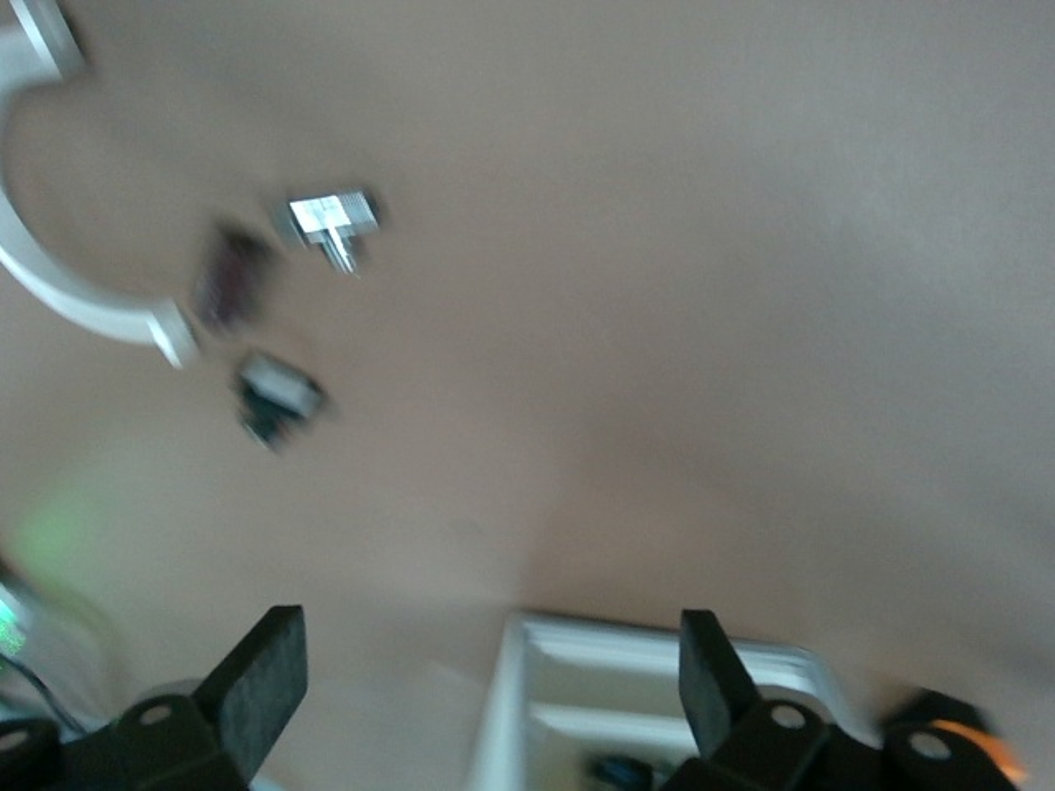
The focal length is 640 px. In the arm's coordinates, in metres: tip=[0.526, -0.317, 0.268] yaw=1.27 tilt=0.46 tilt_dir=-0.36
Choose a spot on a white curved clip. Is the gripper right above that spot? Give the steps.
White curved clip: pixel (38, 48)
Going straight down, the gripper lands at: (525, 273)
Gap right in the picture ≈ -0.243 m
Gap up in the picture ≈ 0.128 m
Picture right, in the arm's axes = (cos(yaw), sin(yaw)) = (cos(1.27), sin(1.27)) = (0.296, 0.955)
Picture up, in the arm's axes = (-sin(yaw), cos(yaw)) = (-0.955, 0.296)
Move = gap right × picture right + gap up × picture up = -0.243 × (0.296, 0.955) + 0.128 × (-0.955, 0.296) = (-0.194, -0.194) m
New position = tip + move = (0.526, -0.317) + (-0.194, -0.194) = (0.332, -0.511) m
Distance to move = √((-0.194)² + (-0.194)²) = 0.274 m
Lined up (within 0.02 m)? 0.274 ≥ 0.02, so no
